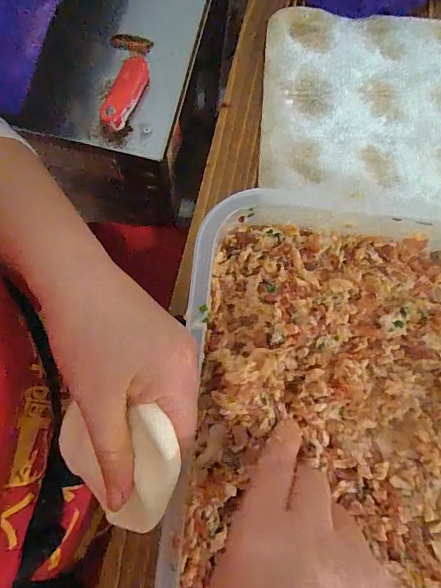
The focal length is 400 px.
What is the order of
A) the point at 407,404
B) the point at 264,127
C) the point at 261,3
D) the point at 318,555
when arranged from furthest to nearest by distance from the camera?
the point at 261,3
the point at 264,127
the point at 407,404
the point at 318,555

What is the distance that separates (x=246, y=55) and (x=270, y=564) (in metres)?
0.442

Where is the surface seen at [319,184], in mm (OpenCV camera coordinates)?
(96, -110, 390)

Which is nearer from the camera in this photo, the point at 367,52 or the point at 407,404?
the point at 407,404

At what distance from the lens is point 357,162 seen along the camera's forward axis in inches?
15.66

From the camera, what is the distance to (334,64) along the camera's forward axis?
41.2 centimetres

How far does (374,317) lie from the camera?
0.995ft

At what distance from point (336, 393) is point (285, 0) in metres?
0.429

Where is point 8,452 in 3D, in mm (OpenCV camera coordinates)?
(-137, 100, 259)

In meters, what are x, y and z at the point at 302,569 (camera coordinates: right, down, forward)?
(0.031, 0.106, 0.176)

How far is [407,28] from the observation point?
1.403ft

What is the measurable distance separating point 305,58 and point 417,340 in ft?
1.012

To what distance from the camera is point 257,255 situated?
0.956ft

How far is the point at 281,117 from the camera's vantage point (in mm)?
396

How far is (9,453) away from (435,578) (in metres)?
0.278

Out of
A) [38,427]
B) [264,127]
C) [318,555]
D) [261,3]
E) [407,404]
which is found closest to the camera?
[318,555]

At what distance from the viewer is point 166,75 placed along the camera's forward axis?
1137 millimetres

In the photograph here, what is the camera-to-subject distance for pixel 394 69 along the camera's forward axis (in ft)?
1.382

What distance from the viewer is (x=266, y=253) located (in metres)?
0.291

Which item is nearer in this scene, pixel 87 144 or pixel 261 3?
pixel 87 144

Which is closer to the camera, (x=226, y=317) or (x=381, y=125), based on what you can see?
(x=226, y=317)

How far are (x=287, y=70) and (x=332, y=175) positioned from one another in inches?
5.16

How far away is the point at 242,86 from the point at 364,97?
12.9 cm
